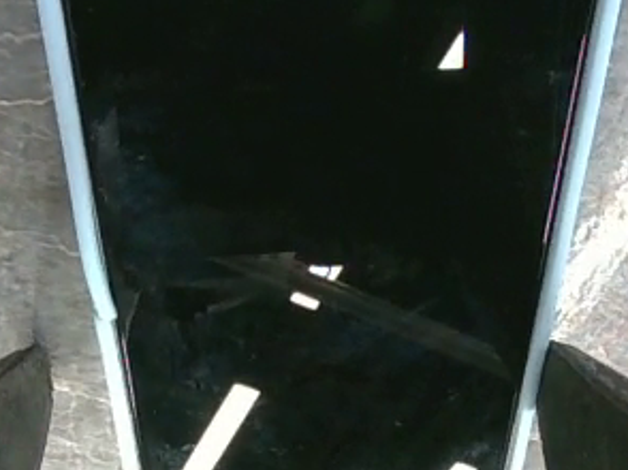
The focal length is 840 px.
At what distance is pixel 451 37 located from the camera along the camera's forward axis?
11.2 centimetres

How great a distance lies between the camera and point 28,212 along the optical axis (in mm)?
134

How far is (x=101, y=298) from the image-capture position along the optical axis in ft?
0.43

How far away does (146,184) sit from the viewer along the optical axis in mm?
120

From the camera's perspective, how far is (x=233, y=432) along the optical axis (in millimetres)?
149

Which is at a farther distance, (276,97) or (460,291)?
(460,291)

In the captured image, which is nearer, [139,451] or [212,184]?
[212,184]

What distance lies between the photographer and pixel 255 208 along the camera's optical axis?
0.12 m

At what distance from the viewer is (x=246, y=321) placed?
135 millimetres

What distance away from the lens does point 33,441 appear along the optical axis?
0.453 ft

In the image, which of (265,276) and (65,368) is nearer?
(265,276)

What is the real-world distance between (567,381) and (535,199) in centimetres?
2.9

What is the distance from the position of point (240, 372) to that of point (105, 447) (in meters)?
0.04

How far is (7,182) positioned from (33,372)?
0.03 metres

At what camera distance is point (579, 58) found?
0.12 meters

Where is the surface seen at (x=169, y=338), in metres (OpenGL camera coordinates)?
(-0.024, -0.017, -0.135)

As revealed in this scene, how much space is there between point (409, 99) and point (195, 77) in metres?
0.03

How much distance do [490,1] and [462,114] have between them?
0.02 meters

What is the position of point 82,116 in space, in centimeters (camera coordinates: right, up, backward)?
(-3.1, 1.6, -11.3)

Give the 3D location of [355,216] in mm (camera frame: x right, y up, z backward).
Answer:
(6, 3, -126)
